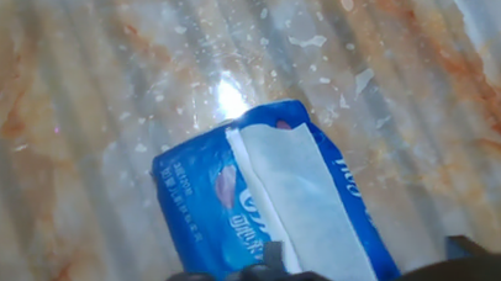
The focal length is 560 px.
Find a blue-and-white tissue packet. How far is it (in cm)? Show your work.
Location: (256, 184)
Edge pixels: (183, 261), (353, 179)
Apparent size = √((353 - 183)² + (261 - 179)²) = 189 px
Physical size ≈ 10.5 cm
Distance from the camera = focal length · physical size / apparent size = 560 · 10.5 / 189 = 31.1 cm
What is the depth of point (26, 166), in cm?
33.4
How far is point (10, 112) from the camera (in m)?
0.338
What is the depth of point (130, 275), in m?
0.329
